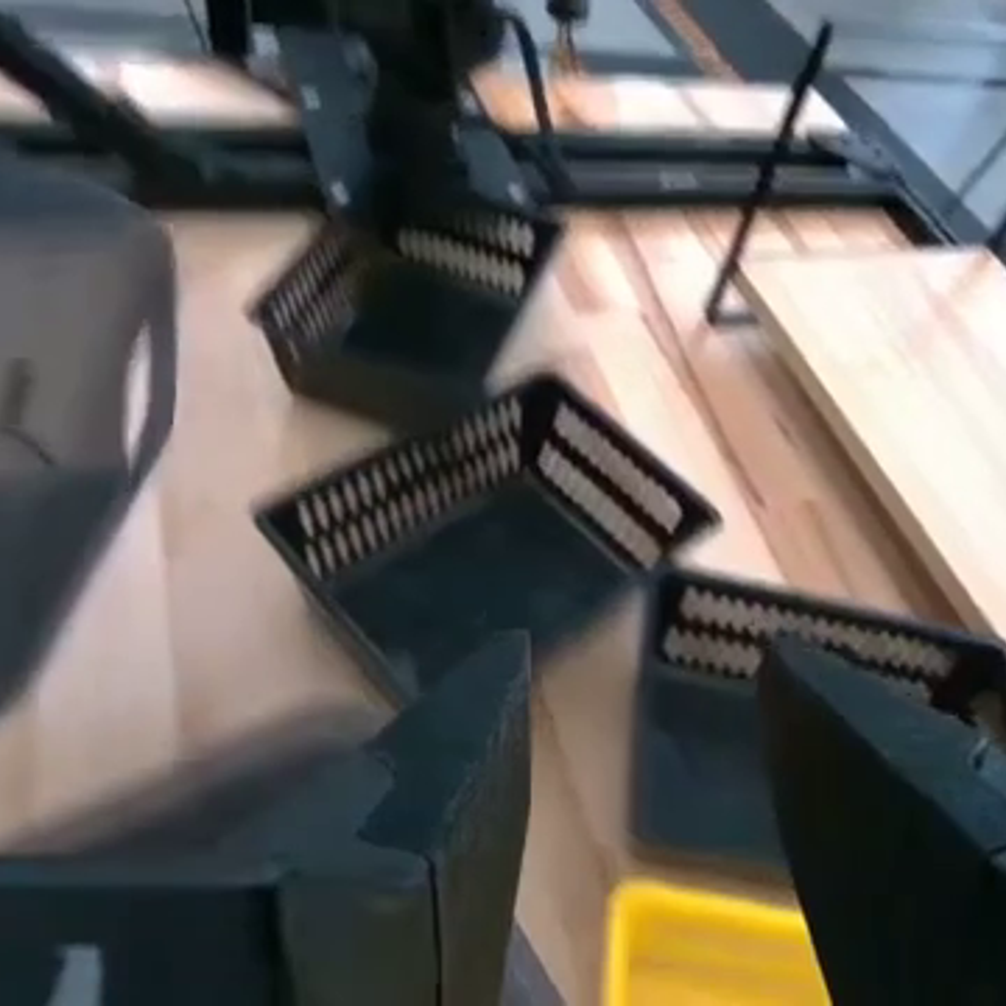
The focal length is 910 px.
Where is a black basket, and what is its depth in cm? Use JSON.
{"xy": [473, 535], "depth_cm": 42.1}
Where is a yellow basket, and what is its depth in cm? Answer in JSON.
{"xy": [708, 948], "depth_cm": 28.8}
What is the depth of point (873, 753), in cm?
7.5
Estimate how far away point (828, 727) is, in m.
0.083
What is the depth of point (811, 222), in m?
0.651
